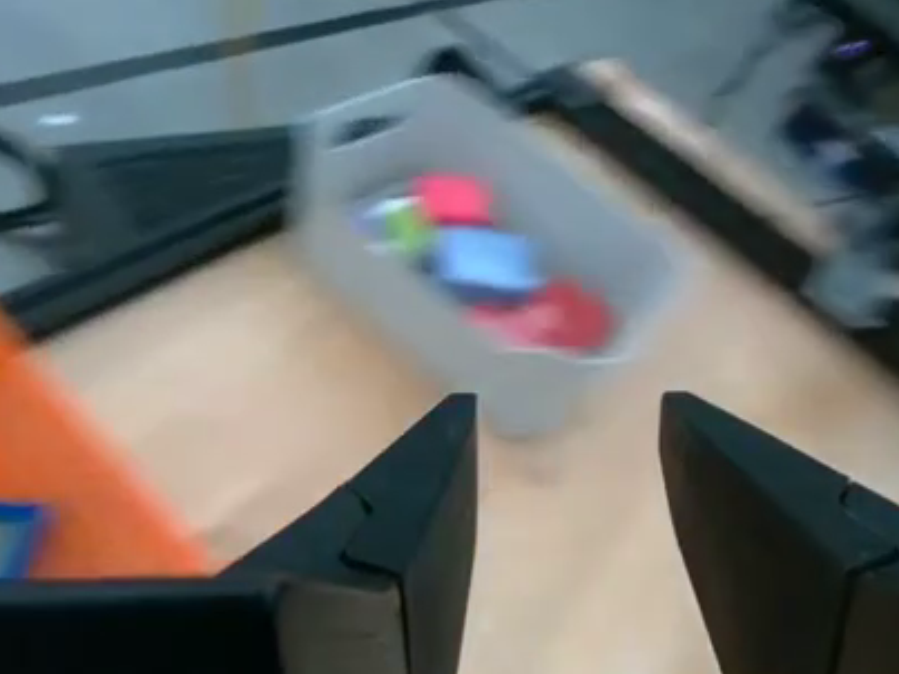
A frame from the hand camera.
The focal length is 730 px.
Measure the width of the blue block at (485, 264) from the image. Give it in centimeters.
roughly 6.2 cm
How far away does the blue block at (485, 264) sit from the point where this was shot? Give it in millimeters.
Roughly 415 mm.
